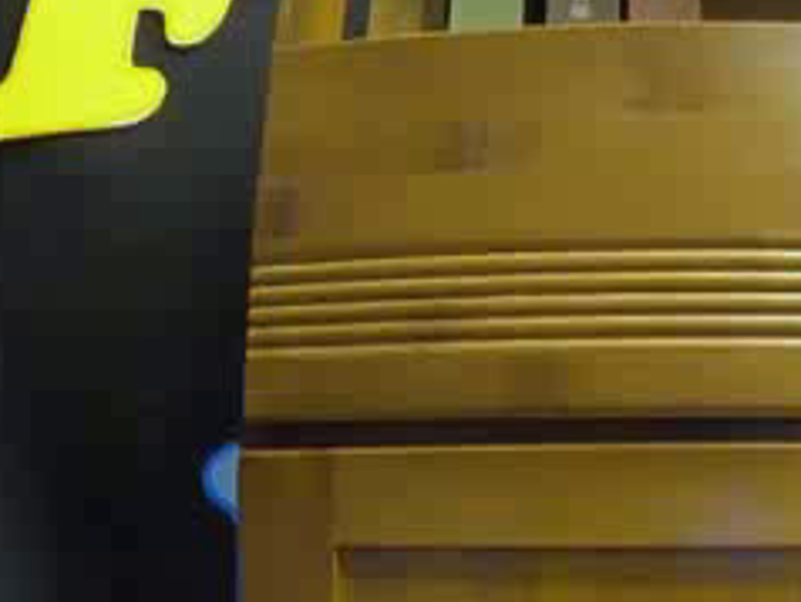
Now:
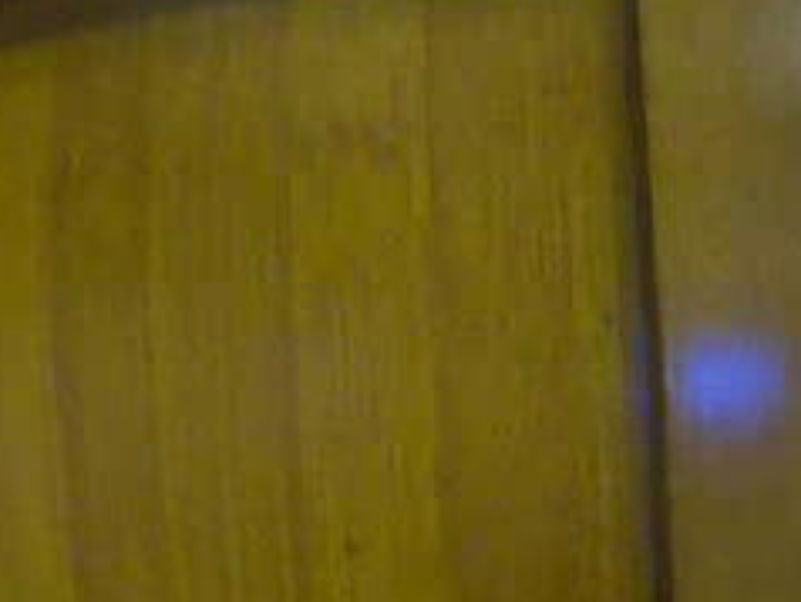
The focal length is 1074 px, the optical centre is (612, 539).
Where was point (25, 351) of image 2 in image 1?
out of view
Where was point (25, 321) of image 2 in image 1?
out of view
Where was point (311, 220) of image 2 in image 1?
out of view
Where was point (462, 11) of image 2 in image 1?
out of view
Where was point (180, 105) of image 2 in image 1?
out of view
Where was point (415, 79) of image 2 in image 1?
out of view
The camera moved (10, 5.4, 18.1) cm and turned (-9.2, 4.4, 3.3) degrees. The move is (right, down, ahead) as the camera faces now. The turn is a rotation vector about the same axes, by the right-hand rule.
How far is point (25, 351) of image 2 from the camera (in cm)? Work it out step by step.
Same point in image 1: out of view, so can't triangulate
Estimated depth ≈ 14.9 cm
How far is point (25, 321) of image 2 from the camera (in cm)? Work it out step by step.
Same point in image 1: out of view, so can't triangulate
Estimated depth ≈ 14.8 cm
